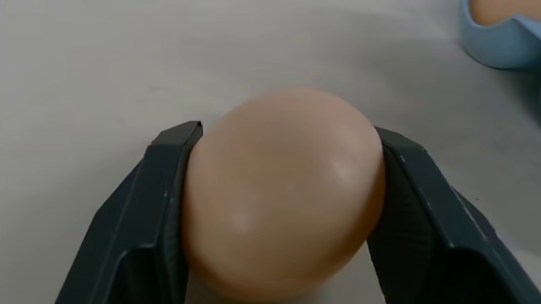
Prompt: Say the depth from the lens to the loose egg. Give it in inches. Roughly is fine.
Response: I'd say 3 inches.

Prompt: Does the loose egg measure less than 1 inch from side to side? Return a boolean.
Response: false

